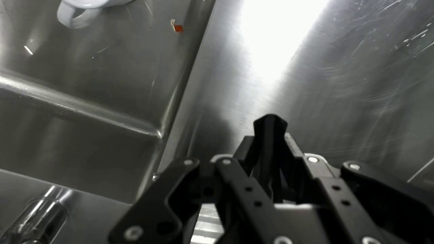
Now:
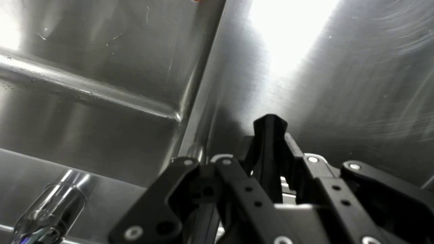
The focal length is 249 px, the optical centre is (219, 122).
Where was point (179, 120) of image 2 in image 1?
[160, 137]
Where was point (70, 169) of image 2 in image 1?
[53, 185]
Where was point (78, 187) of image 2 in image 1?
[60, 201]
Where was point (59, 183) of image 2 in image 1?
[43, 198]
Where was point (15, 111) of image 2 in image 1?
[0, 127]
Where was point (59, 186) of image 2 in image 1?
[43, 201]
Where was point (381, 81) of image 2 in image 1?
[328, 115]
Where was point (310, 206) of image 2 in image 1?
on the gripper
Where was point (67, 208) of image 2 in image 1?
[50, 222]
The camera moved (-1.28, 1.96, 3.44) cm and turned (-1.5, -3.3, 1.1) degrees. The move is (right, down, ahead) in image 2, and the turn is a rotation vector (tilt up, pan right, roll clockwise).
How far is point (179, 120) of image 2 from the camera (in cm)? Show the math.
Match in image 1: (160, 137)
Lens distortion: small
With the camera's turn undone = (160, 137) rotated by (1.5, 3.3, -1.1) degrees = (175, 131)
Shift in y = 131 - 120 = 11 px
Pixels from centre = 131 - 122 = 9 px
Depth = (focal length × move down - pixels from centre × move ahead) / shift = (249 × 1.96 - 9 × 3.44) / 11 = (488.04 - 30.96) / 11 = 457.08 / 11 = 41.6 cm
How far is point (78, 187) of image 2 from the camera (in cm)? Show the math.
Match in image 1: (60, 201)
Lens distortion: small
With the camera's turn undone = (60, 201) rotated by (1.5, 3.3, -1.1) degrees = (82, 194)
Shift in y = 194 - 187 = 7 px, too small to triangulate
Depth ≈ 30.8 cm
